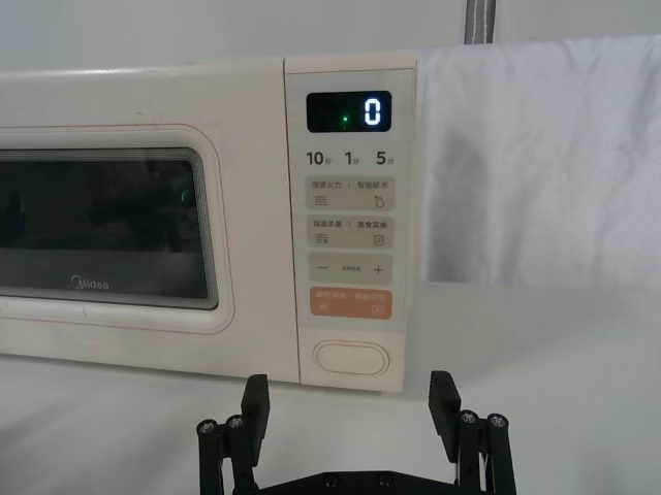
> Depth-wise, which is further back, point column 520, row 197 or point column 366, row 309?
point column 520, row 197
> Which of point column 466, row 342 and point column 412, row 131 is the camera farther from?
point column 466, row 342
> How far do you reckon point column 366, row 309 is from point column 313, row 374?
7.3 cm
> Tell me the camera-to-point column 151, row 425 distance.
29.8 cm
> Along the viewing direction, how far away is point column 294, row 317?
30.4 cm
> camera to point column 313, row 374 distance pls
31.8 cm
